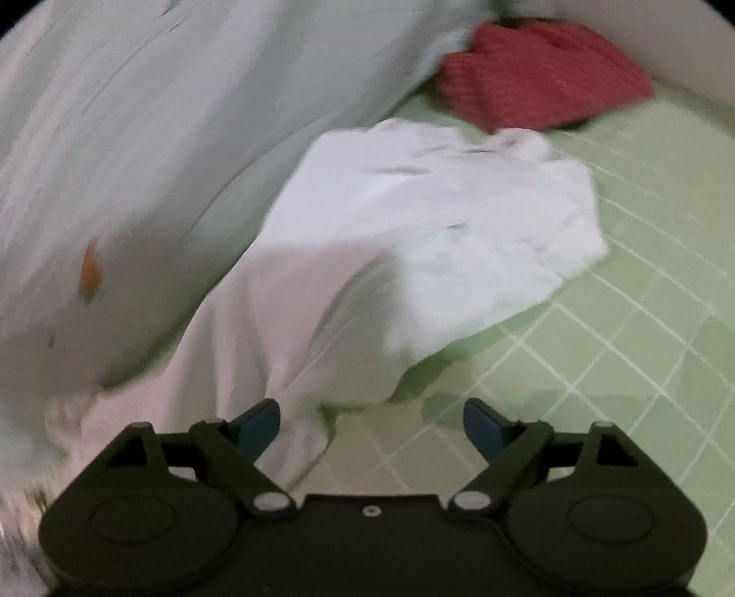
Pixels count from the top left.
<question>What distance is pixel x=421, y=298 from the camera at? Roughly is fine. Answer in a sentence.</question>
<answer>I'd say 19 cm.</answer>
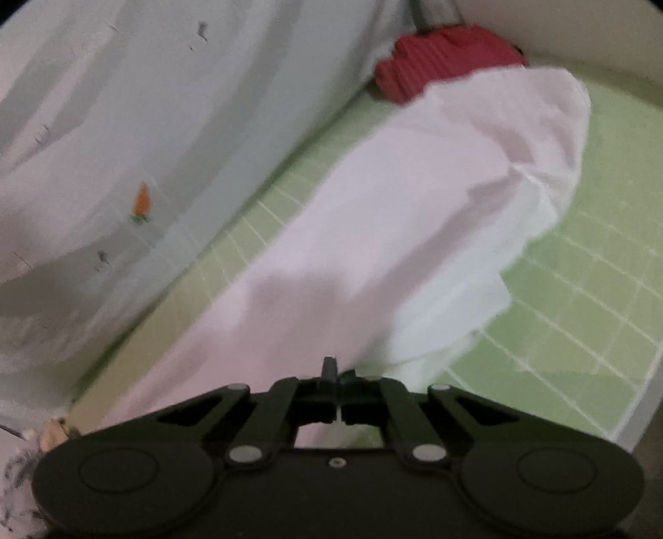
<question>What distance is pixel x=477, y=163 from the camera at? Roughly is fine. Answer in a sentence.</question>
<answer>I'd say 29 cm.</answer>
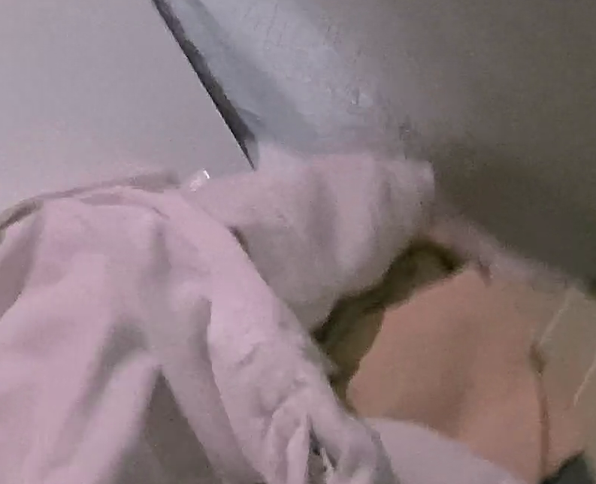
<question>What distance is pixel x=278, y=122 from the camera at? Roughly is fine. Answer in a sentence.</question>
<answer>I'd say 48 cm.</answer>
